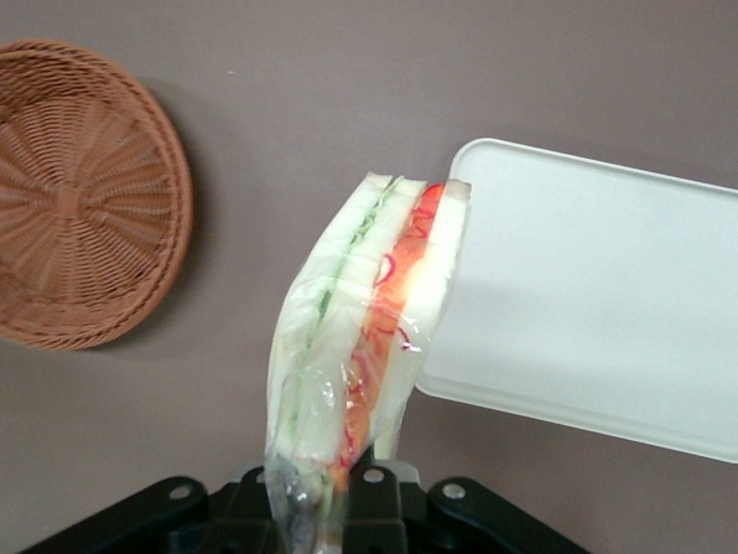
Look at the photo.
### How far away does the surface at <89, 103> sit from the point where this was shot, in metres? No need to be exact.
0.49 m.

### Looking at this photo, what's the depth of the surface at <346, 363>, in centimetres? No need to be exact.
15 cm.

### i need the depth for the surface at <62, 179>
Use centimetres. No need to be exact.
49 cm.

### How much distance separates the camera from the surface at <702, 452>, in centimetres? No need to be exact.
49 cm.

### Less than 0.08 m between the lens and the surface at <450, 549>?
No.

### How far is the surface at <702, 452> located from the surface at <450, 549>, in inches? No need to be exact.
20 in.

